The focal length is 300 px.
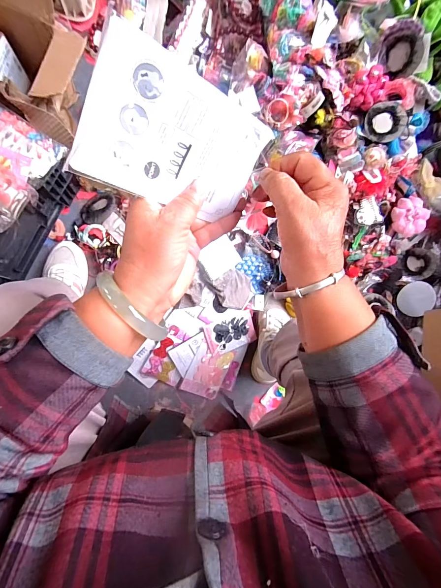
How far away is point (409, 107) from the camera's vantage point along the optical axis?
2.422 ft

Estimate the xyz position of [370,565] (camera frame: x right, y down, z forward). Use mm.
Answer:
(96, 175, 192)

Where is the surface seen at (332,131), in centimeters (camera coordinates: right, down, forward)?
(28.2, -40.6, 74.6)

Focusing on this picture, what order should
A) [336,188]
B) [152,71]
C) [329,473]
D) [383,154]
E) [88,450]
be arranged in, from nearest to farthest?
[152,71], [336,188], [329,473], [88,450], [383,154]

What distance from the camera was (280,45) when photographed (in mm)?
669

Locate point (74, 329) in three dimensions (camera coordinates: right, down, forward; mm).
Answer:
(-107, 26, 218)

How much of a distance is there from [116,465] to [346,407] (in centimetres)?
19.8

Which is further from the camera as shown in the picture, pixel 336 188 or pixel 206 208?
pixel 206 208

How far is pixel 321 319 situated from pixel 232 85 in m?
0.675

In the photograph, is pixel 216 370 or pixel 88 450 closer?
pixel 88 450

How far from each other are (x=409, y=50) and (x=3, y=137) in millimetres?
874

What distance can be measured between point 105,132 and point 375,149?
72.5 centimetres

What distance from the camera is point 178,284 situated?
257 mm

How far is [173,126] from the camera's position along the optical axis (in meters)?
0.227

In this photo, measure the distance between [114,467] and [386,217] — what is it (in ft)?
2.841

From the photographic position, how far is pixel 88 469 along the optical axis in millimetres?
240

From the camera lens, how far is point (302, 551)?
0.561ft

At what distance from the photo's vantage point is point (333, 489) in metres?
0.248

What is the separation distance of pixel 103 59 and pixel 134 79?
21 mm

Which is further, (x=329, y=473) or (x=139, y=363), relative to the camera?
(x=139, y=363)

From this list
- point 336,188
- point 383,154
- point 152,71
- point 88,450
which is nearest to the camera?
point 152,71

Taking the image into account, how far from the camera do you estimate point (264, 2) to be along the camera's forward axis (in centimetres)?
66.9

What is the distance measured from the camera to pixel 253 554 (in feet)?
0.590
